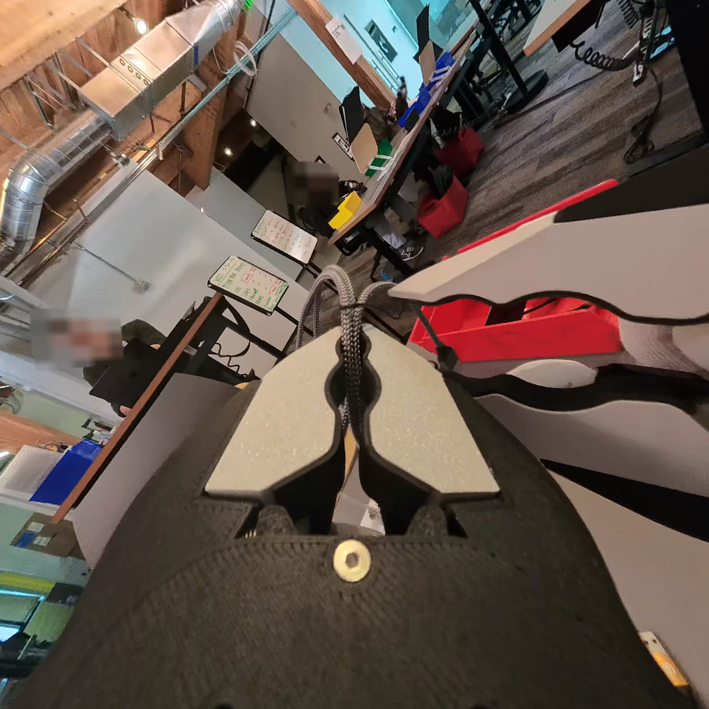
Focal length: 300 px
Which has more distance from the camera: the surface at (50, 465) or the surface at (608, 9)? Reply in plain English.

Out of the surface at (608, 9) and the surface at (50, 465), the one further from the camera is the surface at (608, 9).

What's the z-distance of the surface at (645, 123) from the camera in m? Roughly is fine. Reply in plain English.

From the look of it, the surface at (645, 123) is 1.5 metres from the camera.

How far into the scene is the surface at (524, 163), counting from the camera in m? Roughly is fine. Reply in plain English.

From where the picture was taken, the surface at (524, 163) is about 2.2 metres away.

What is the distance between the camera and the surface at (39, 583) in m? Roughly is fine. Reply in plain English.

From the look of it, the surface at (39, 583) is 4.3 metres from the camera.

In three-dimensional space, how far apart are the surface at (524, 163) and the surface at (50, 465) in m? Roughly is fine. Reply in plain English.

The segment joining the surface at (524, 163) and the surface at (50, 465) has a length of 3.3 metres.

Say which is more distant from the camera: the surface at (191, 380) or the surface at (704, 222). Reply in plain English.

In this photo, of the surface at (191, 380) and the surface at (704, 222), the more distant one is the surface at (191, 380).

